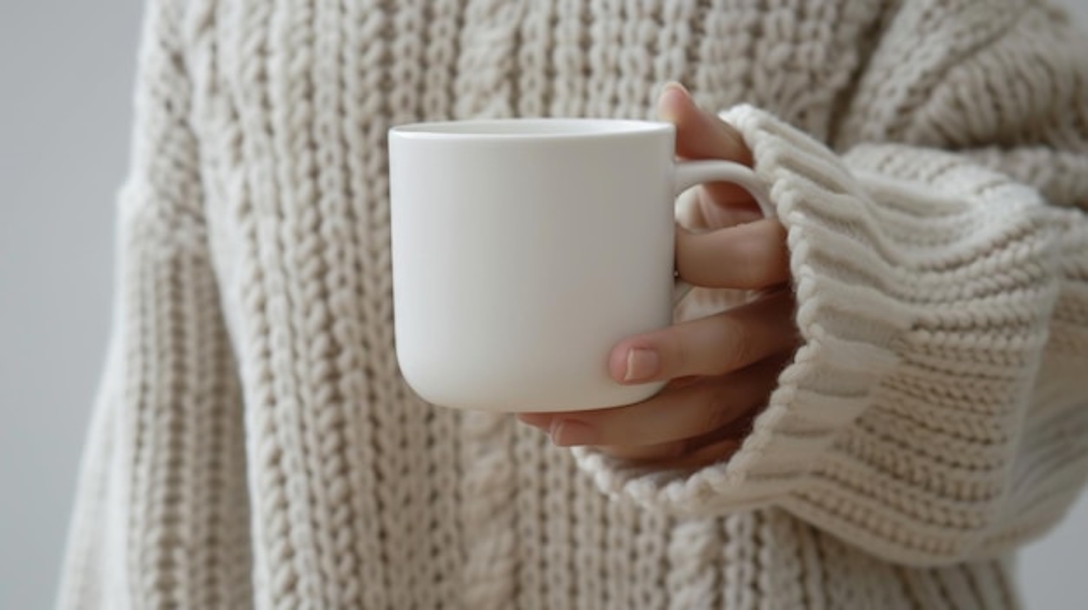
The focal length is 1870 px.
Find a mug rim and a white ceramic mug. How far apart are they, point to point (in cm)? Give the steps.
Mug rim: pixel (525, 127), depth ≈ 58.7 cm
White ceramic mug: pixel (532, 254), depth ≈ 53.8 cm
Offset in the image plane ≈ 4.1 cm
Depth offset = 58.7 − 53.8 = 4.9 cm
Total distance = √(offset in the image plane² + depth offset²) = √(4.1² + 4.9²) = 6.4 cm
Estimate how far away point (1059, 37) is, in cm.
75.6
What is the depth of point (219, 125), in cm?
75.3
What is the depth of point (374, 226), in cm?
73.2
